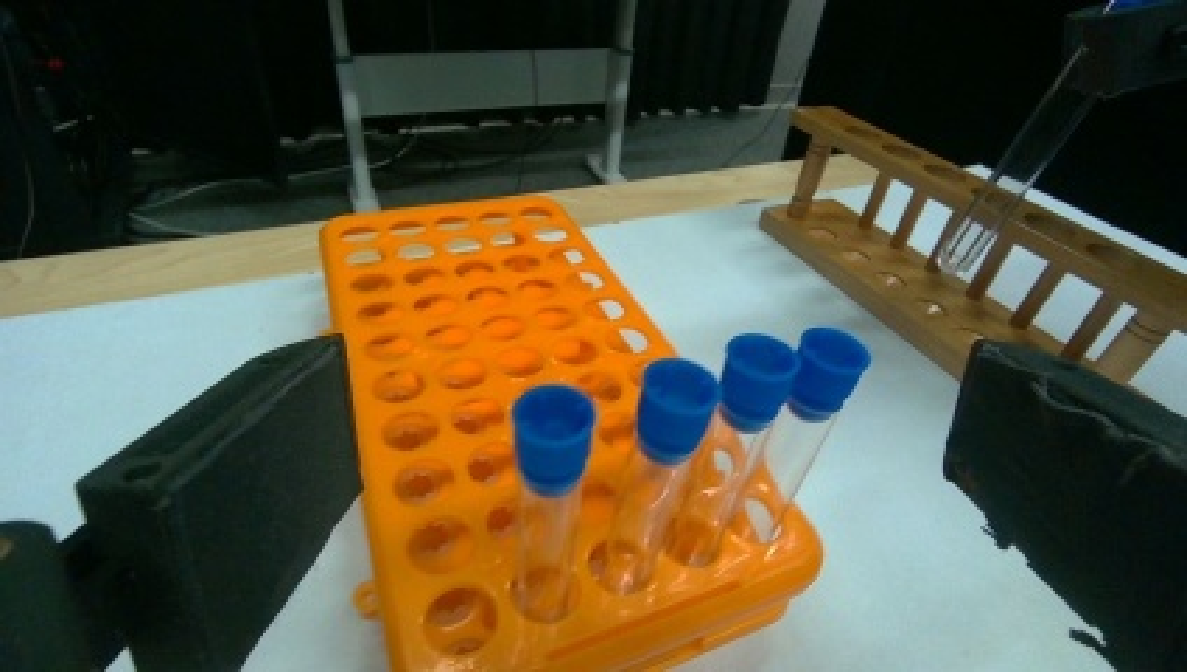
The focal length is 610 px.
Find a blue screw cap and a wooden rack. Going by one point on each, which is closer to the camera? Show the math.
Blue screw cap: at (760, 357), depth ≈ 13.6 cm
Wooden rack: at (933, 306), depth ≈ 35.4 cm
Compare the depths: 13.6 < 35.4
Closer to the camera: blue screw cap
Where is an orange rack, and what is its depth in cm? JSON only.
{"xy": [482, 309], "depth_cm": 25.6}
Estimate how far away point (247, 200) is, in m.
1.673
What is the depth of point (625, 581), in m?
0.162
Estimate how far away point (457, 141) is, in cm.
209.7
